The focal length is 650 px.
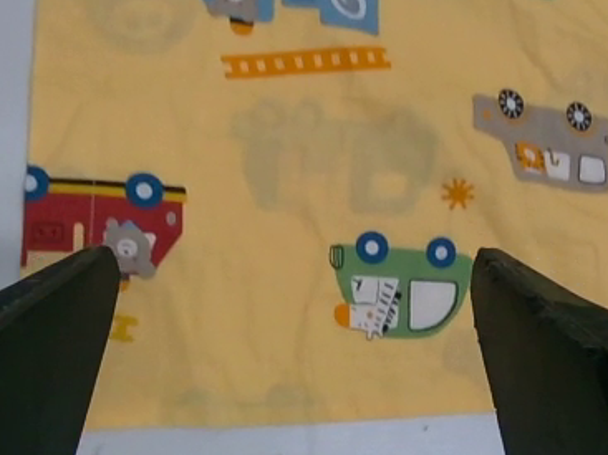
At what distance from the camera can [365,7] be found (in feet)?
1.159

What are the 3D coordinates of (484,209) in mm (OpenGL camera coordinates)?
(105, 11, -375)

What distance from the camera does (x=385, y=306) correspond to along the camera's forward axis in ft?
1.184

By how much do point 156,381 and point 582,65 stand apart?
309mm

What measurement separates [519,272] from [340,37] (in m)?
0.254

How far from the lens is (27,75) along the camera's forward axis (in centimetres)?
31.2

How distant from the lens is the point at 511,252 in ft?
1.246

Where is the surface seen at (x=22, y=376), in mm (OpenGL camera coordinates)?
(-45, -24, -106)

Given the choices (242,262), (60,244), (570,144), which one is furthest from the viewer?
(570,144)

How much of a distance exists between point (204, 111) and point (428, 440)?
22.0 centimetres

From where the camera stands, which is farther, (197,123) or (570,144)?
(570,144)

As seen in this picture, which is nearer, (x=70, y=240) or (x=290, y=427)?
(x=70, y=240)

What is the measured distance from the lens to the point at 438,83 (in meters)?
0.366

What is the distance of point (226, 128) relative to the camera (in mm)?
336

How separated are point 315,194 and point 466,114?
0.334 ft

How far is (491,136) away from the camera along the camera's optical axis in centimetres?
37.5

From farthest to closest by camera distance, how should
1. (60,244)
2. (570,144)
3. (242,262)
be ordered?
1. (570,144)
2. (242,262)
3. (60,244)

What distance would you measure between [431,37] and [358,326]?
0.554 feet

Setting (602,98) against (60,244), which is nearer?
(60,244)

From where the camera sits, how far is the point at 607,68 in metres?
0.394

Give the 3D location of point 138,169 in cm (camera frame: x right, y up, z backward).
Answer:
(-8.3, 2.9, -32.6)

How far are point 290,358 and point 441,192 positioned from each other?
0.125m

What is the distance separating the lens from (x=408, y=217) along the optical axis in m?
0.363
